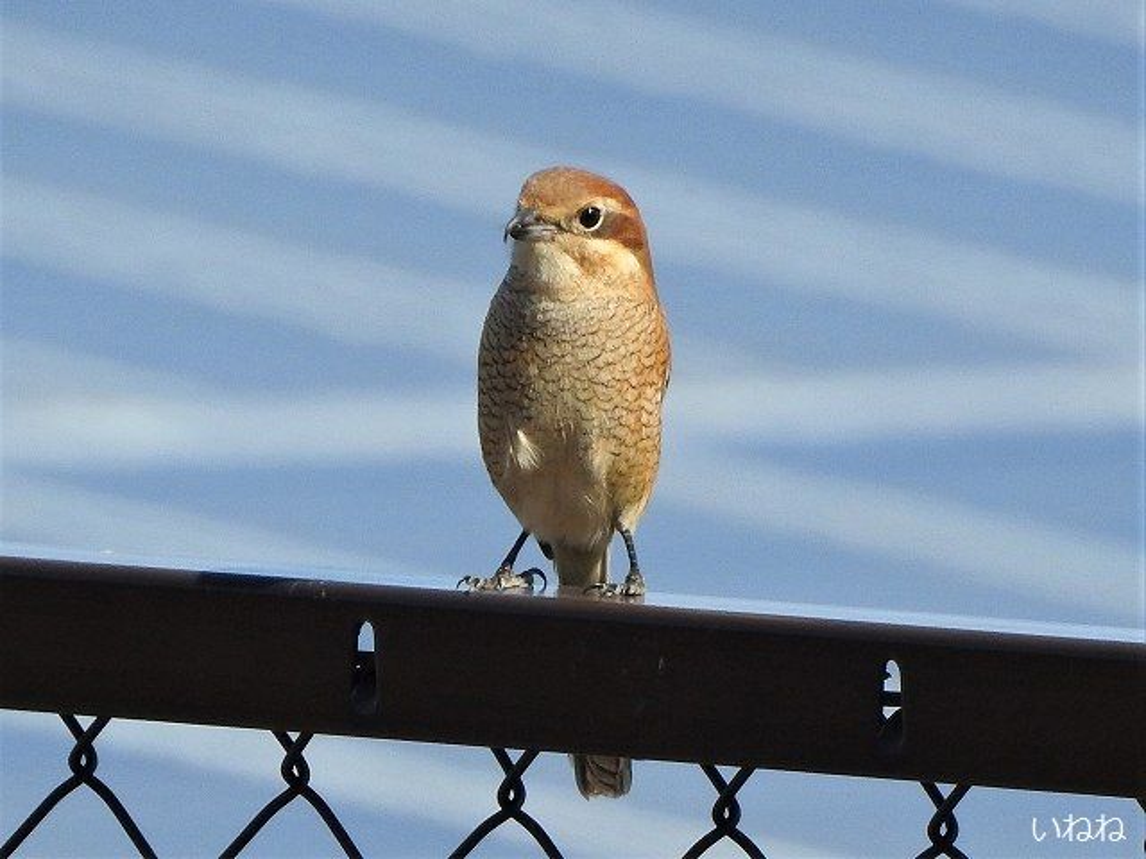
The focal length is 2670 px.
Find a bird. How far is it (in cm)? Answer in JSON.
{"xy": [575, 392], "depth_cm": 73.1}
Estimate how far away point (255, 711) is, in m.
0.44
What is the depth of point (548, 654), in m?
0.43
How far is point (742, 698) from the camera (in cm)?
42.5
